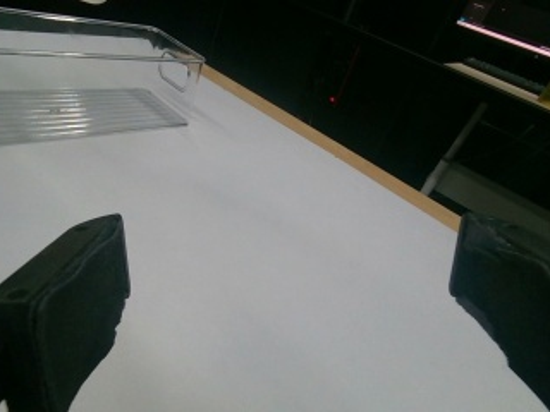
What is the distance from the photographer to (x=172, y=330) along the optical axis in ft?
0.655

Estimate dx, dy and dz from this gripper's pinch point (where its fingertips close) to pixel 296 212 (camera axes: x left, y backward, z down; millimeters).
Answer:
(-15, -226, -1)

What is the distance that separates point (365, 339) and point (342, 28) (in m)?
1.052

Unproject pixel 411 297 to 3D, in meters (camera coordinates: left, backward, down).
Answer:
(-0.105, -0.293, 0.071)

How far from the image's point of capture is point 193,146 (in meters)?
0.372

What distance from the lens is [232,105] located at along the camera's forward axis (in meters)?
0.498

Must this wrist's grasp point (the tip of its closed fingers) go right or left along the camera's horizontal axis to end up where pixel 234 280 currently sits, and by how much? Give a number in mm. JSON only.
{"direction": "left", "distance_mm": 30}

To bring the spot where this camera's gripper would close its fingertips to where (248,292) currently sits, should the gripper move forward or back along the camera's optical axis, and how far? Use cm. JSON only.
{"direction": "forward", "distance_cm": 12.8}

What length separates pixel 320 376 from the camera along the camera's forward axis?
20.8cm

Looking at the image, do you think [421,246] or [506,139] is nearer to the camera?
[421,246]

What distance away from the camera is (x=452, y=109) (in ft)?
5.218

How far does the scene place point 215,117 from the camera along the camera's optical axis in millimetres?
448

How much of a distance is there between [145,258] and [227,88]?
1.446 feet

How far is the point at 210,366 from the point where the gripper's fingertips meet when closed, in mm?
115

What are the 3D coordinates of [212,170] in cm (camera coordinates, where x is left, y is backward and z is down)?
(5.9, -34.6, -3.3)

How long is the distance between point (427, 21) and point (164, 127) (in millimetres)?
1450

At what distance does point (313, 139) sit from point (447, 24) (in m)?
1.153

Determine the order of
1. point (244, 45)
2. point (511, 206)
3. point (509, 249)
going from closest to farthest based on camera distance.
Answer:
point (509, 249) → point (511, 206) → point (244, 45)

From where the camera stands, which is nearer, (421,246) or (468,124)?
(421,246)

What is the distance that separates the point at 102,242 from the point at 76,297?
0.038 ft

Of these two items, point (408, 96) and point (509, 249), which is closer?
point (509, 249)

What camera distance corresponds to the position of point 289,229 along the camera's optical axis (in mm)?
313

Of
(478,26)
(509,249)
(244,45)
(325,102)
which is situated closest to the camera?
(509,249)

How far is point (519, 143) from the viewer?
1.608 metres

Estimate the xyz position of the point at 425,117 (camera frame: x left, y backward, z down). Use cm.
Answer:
(-65.6, -166.7, -38.8)

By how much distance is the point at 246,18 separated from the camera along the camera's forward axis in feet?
5.302

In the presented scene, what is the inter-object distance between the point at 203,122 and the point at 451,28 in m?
1.333
